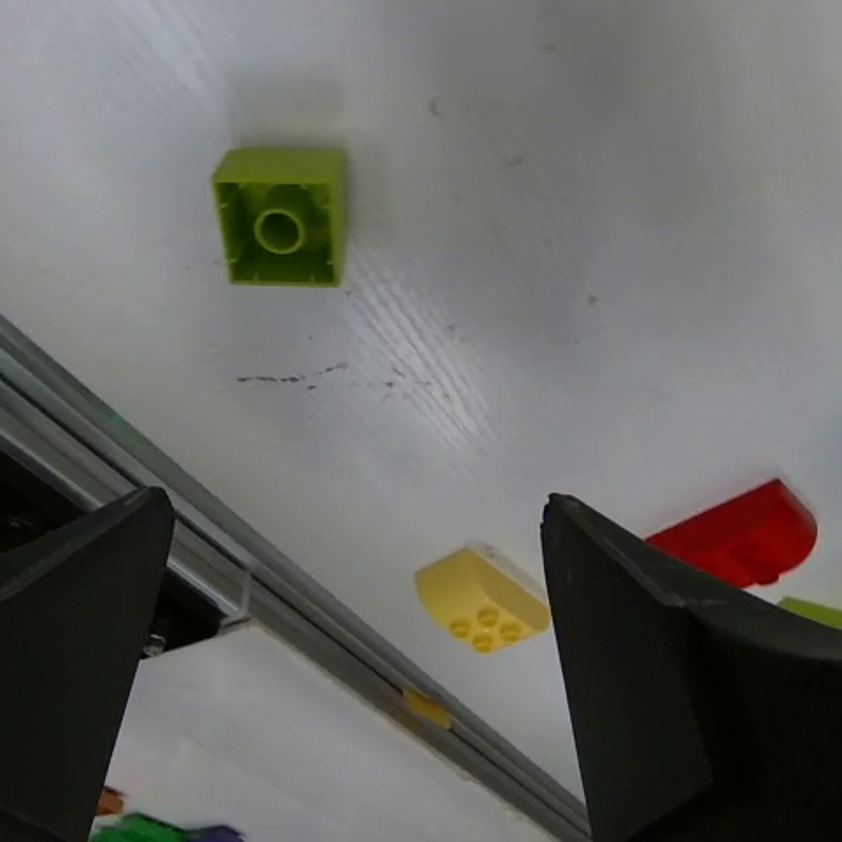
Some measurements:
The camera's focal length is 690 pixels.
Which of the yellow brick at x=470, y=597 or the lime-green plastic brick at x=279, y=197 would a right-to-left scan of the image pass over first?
The yellow brick.
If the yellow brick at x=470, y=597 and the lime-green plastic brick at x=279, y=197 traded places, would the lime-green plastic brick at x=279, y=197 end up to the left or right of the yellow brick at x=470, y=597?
Right.
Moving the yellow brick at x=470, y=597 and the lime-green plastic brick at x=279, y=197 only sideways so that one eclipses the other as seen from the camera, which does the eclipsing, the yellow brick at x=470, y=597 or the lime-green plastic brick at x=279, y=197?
The lime-green plastic brick.
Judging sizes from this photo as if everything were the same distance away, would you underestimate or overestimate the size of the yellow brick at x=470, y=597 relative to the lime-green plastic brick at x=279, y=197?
Underestimate.
